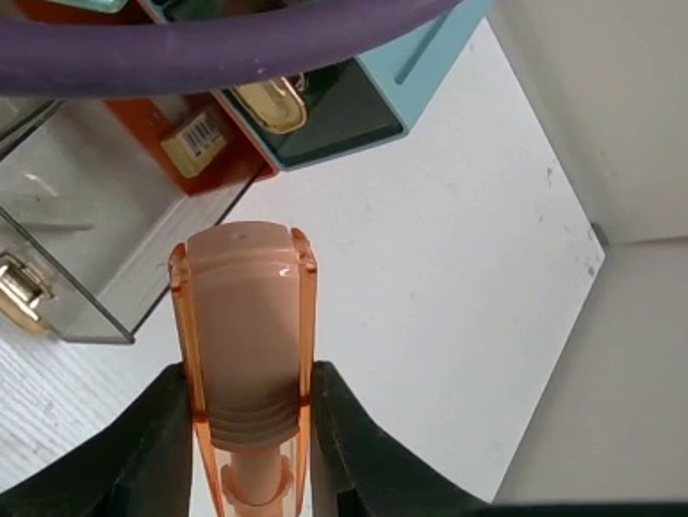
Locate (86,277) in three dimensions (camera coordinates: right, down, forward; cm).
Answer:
(-11.8, 0.9, 31.2)

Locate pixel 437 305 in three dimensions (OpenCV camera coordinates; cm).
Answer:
(6.3, 3.3, 49.0)

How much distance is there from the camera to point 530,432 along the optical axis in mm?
552

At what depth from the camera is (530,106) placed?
60.7 cm

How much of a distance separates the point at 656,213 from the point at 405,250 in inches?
11.63

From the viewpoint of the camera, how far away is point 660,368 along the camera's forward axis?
0.547 metres

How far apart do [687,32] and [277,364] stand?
0.514 m

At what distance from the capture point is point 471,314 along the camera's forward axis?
51.8cm

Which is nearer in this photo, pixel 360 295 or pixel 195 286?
pixel 195 286

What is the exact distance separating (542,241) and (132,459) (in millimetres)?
543

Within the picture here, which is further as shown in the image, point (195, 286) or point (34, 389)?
point (34, 389)

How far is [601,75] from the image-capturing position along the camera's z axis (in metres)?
0.591

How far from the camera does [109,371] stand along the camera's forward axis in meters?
0.315

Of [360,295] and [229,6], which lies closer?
[229,6]

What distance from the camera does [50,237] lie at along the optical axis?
0.303 m

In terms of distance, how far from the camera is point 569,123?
0.634 meters

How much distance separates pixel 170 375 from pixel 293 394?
25 millimetres
